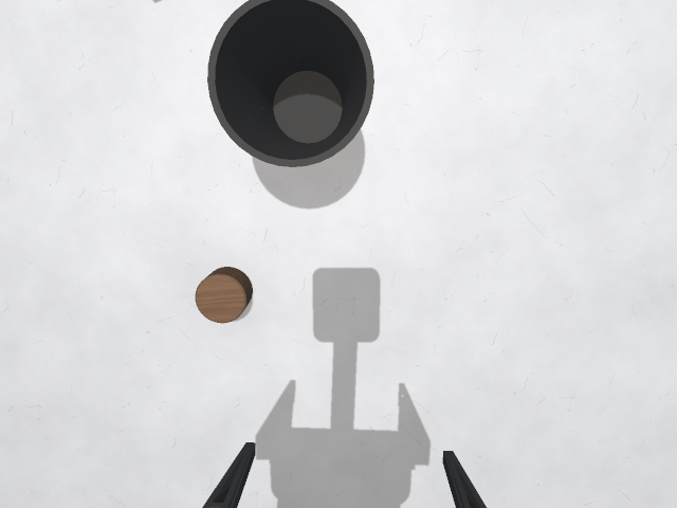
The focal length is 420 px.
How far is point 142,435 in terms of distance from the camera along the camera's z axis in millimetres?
300

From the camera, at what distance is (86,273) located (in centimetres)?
27.4

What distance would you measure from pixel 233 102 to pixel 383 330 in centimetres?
17.1

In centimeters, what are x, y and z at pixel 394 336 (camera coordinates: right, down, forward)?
(3.7, 5.5, 28.2)

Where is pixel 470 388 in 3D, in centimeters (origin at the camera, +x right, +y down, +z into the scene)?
(9.1, 9.3, 28.9)

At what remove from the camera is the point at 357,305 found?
10.91 inches

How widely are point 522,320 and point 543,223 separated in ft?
0.213

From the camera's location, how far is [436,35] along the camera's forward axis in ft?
0.791

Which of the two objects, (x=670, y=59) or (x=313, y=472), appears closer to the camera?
(x=670, y=59)

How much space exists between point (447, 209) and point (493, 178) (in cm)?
3.3

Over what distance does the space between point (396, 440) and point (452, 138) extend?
0.690 ft

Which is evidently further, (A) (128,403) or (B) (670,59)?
(A) (128,403)

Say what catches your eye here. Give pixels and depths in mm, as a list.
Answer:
- cup [291, 79]: 243 mm
- cylinder [223, 294]: 255 mm

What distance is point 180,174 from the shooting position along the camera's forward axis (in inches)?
10.23

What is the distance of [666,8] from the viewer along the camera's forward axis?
0.777 feet

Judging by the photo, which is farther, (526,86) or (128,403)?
(128,403)

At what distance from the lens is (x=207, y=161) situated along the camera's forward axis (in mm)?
258

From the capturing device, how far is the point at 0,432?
0.301 m
